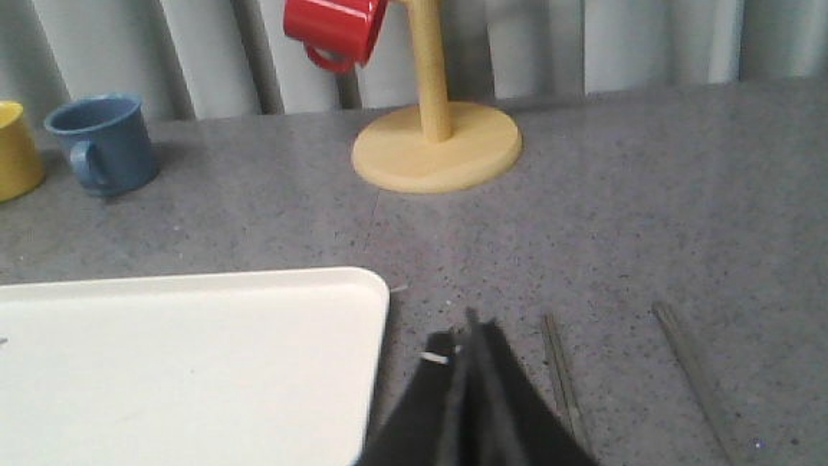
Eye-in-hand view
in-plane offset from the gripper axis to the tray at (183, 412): Left by 15.4 cm / down by 18.1 cm
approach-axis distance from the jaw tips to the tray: 22.6 cm
